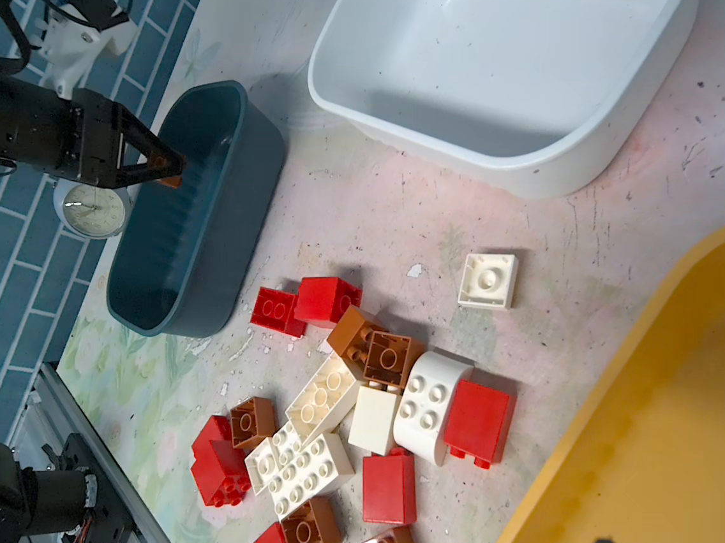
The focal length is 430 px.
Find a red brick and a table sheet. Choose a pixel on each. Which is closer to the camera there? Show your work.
Red brick: pixel (388, 488), depth ≈ 27.6 cm
Table sheet: pixel (440, 212), depth ≈ 32.0 cm
Depths: 27.6 < 32.0
Answer: red brick
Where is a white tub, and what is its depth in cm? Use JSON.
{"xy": [507, 53], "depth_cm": 31.3}
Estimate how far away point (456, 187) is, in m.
0.316
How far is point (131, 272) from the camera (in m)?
0.477
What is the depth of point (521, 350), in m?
0.262
